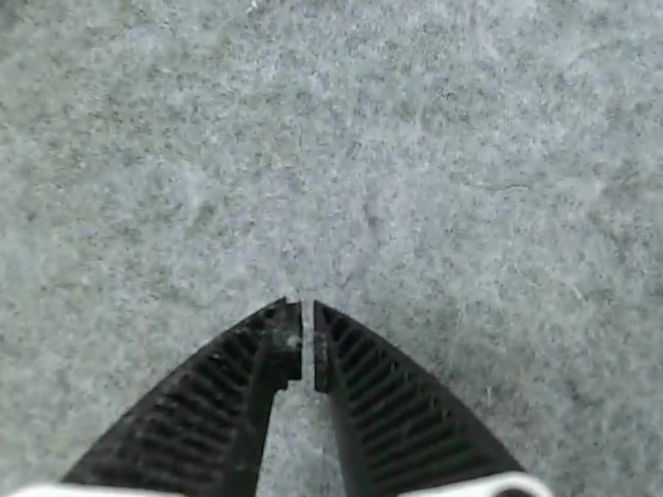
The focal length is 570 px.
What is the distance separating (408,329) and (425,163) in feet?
0.153

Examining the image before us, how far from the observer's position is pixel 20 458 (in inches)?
5.45

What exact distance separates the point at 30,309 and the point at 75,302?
10 millimetres

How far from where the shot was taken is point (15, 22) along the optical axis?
0.159 m

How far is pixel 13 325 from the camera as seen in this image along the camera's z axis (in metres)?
0.144

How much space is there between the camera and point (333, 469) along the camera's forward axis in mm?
143

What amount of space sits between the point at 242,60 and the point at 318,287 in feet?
0.222

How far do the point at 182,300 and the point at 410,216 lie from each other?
64mm

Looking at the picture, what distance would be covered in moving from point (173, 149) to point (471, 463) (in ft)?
0.360

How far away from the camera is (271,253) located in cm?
15.2

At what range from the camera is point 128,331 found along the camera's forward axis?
0.477ft

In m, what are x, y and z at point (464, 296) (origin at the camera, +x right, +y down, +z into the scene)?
(0.036, 0.013, 0.155)

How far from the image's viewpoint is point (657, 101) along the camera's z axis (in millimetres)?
171

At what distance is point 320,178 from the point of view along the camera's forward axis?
15.7 centimetres

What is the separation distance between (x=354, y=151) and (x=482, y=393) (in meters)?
0.074

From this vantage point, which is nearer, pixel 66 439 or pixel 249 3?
pixel 66 439

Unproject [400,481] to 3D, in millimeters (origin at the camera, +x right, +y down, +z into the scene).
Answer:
(10, 35, 86)

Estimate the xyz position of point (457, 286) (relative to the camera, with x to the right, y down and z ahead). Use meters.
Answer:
(0.034, 0.010, 0.155)

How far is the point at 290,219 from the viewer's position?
6.08 inches
